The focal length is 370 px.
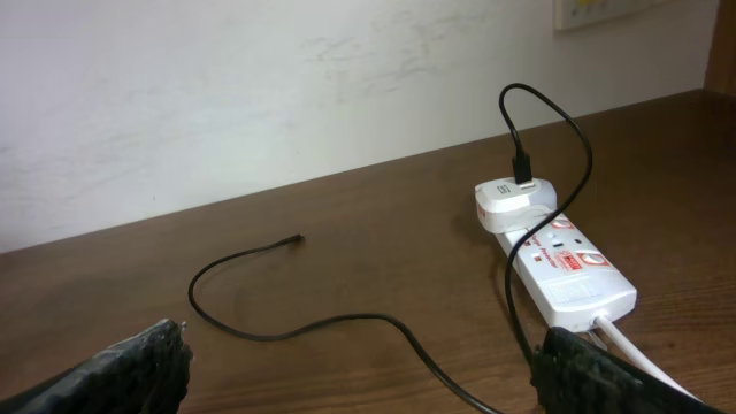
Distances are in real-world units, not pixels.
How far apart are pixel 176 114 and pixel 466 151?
1.488 feet

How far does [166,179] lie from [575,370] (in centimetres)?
66.7

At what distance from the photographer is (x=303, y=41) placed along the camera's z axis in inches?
20.95

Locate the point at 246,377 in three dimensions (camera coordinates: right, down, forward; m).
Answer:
(-0.098, 0.143, 0.308)

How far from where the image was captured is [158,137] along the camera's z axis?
58.7 centimetres

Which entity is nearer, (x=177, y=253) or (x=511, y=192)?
(x=511, y=192)

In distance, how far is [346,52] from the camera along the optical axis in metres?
0.542

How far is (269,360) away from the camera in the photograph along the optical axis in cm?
31.8

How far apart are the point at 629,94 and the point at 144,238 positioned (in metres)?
0.811

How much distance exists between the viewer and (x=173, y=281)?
463 mm

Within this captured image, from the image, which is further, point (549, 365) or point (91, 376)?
point (549, 365)

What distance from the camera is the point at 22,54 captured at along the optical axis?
523 millimetres

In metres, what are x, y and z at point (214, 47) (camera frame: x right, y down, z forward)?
(-0.214, -0.226, 0.529)

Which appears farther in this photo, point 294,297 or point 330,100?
point 330,100

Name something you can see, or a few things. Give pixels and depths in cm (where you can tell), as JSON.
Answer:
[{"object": "socket", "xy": [572, 274], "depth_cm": 28.8}, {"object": "white wall", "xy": [288, 79], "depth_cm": 55.6}, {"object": "cable", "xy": [274, 337]}]

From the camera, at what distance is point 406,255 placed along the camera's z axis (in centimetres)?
39.8

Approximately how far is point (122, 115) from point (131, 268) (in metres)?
0.237

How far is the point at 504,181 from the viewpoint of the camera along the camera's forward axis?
36.6cm
